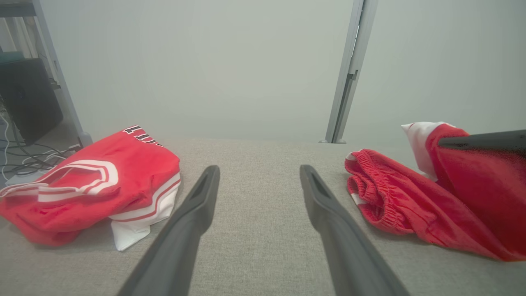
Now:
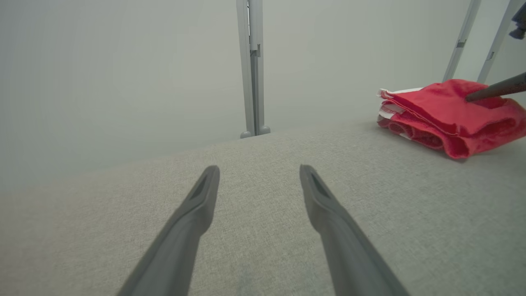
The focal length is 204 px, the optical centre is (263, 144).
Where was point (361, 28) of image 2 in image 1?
[465, 69]
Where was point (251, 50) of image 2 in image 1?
[349, 73]
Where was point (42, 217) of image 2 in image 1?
[207, 152]
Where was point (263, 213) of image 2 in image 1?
[341, 187]
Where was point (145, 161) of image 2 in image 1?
[259, 139]
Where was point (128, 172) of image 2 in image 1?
[250, 142]
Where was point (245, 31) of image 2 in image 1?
[348, 57]
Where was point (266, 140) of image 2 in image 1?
[348, 147]
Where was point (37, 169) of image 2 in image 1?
[175, 127]
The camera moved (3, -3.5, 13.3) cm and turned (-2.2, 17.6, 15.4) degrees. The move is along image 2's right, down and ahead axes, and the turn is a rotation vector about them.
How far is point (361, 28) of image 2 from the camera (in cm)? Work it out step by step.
Match in image 1: (465, 69)
Lens distortion: too large to triangulate
Depth ~ 68.9 cm
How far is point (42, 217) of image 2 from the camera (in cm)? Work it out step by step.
Match in image 1: (207, 152)
Lens distortion: too large to triangulate
Depth ~ 21.3 cm
